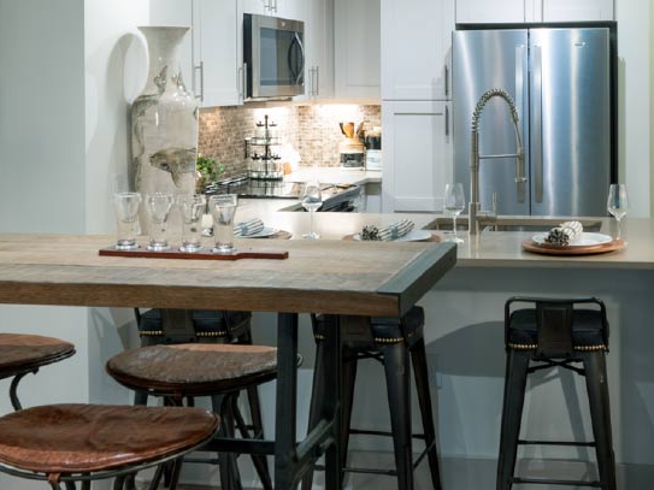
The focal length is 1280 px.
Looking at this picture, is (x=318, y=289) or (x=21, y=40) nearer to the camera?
(x=318, y=289)

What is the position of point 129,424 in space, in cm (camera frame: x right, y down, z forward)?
(-34, 31, 226)

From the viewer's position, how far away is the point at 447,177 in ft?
21.2

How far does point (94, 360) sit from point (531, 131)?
2.79m

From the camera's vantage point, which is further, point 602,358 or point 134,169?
point 134,169

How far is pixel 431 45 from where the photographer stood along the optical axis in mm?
6394

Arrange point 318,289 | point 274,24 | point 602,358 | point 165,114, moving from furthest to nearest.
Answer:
point 274,24, point 165,114, point 602,358, point 318,289

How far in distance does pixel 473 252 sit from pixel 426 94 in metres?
2.86

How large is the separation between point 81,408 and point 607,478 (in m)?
1.69

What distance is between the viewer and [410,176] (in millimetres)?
6541

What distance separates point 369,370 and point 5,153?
128cm

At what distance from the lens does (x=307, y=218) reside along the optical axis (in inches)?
184

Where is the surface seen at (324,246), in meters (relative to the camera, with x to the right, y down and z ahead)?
(0.00, 0.00, 2.60)

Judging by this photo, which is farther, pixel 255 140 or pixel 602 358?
pixel 255 140

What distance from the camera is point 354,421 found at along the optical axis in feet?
13.3

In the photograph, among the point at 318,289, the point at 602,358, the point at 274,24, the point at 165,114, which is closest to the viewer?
the point at 318,289

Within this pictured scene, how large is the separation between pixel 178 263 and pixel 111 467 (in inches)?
17.4

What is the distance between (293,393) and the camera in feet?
7.39

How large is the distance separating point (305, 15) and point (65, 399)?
10.7ft

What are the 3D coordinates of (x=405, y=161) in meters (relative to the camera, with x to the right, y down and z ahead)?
(0.40, -0.43, 6.54)

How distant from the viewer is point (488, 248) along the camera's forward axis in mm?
3768

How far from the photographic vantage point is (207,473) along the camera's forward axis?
4.21 m

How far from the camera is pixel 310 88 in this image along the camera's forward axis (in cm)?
677
